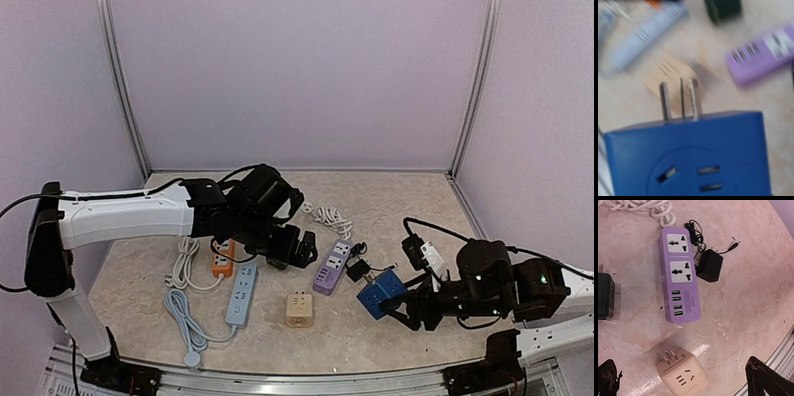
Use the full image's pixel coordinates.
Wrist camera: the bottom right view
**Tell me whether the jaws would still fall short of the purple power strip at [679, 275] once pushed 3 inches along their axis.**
yes

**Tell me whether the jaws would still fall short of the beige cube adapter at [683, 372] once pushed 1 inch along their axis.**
yes

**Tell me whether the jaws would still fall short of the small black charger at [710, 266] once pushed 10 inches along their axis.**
no

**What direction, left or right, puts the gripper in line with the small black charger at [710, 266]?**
Right!

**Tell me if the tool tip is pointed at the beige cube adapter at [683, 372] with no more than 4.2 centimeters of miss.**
no

